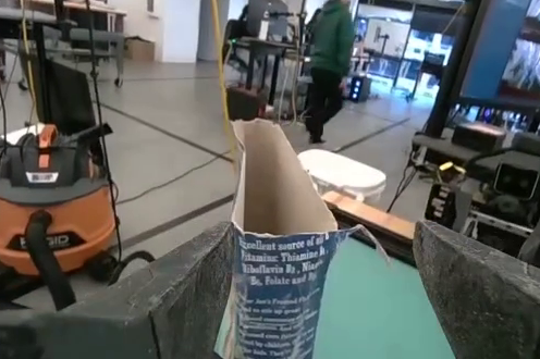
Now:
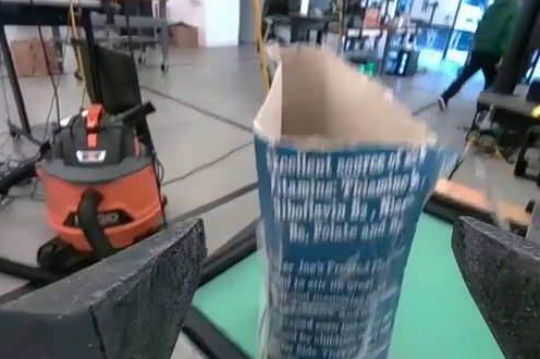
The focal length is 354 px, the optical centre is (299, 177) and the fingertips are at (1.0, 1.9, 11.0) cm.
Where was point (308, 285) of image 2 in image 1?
[261, 312]
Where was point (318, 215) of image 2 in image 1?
[267, 273]
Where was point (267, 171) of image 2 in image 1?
[239, 248]
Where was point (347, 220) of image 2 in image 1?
[283, 275]
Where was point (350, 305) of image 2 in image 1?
[286, 323]
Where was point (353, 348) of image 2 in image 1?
[288, 350]
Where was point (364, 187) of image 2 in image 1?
[293, 257]
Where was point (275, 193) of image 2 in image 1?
[244, 260]
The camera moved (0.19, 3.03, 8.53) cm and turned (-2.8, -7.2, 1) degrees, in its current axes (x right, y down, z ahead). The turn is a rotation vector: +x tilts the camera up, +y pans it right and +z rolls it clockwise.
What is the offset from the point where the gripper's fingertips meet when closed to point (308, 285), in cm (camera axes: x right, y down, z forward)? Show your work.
Same point in image 1: (261, 312)
Lens distortion: small
With the camera's turn undone = (261, 312) rotated by (2.8, 7.2, -1) degrees = (308, 292)
Parallax in y = 292 - 285 = 7 px, too small to triangulate
Depth ≈ 11.6 cm
Right of the camera = (x - centre x) × depth / focal length = (308 - 299) × 11.6 / 354 = 0.3 cm
Down from the camera = (y - centre y) × depth / focal length = (285 - 177) × 11.6 / 354 = 3.5 cm
From the fingertips = (right, down, depth) - fingertips = (0.3, 3.5, 11.6) - (1.0, 1.9, 11.0) = (-0.7, 1.6, 0.6) cm
Between the fingers? maybe
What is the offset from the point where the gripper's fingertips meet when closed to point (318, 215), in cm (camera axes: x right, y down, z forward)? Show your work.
Same point in image 1: (267, 273)
Lens distortion: small
With the camera's turn undone = (267, 273) rotated by (2.8, 7.2, -1) degrees = (313, 255)
Parallax in y = 255 - 215 = 40 px
Pixels from centre = 255 - 177 = 78 px
Depth = (focal length × move down - pixels from centre × move ahead) / parallax = (354 × 3.03 - 78 × 8.53) / 40 = (1072.62 - 665.34) / 40 = 407.28 / 40 = 10.2 cm
Right of the camera = (x - centre x) × depth / focal length = (318 - 299) × 10.2 / 354 = 0.5 cm
Down from the camera = (y - centre y) × depth / focal length = (215 - 177) × 10.2 / 354 = 1.1 cm
From the fingertips = (right, down, depth) - fingertips = (0.5, 1.1, 10.2) - (1.0, 1.9, 11.0) = (-0.5, -0.8, -0.8) cm
Between the fingers? maybe
